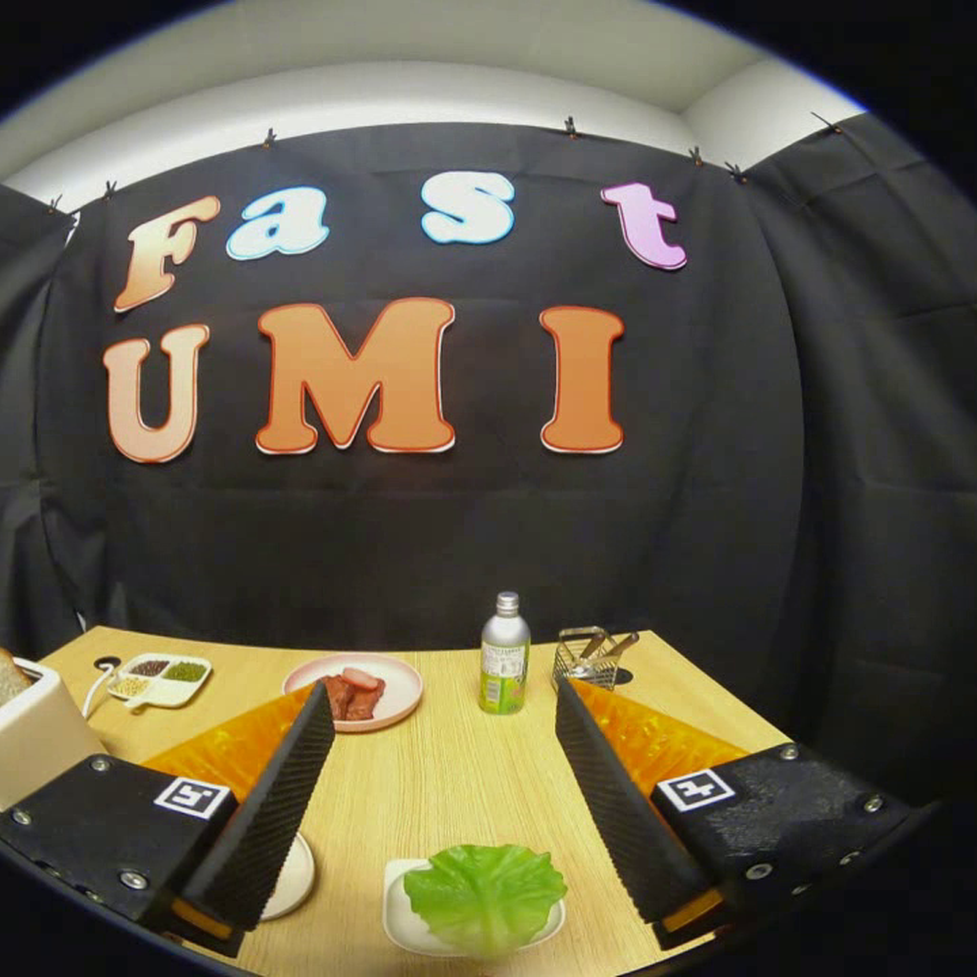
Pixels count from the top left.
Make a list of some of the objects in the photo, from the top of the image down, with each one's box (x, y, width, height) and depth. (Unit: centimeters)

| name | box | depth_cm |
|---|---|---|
| orange letter | [114, 195, 106, 118] | 72.8 |
| orange letter | [255, 299, 200, 156] | 75.6 |
| orange letter | [540, 307, 84, 146] | 77.0 |
| orange letter | [103, 324, 107, 139] | 82.4 |
| green and white bottle | [480, 592, 51, 123] | 52.3 |
| metal wire basket | [552, 626, 86, 63] | 57.4 |
| pink round plate | [282, 653, 141, 80] | 60.5 |
| white divided sauce tray | [106, 653, 106, 54] | 53.4 |

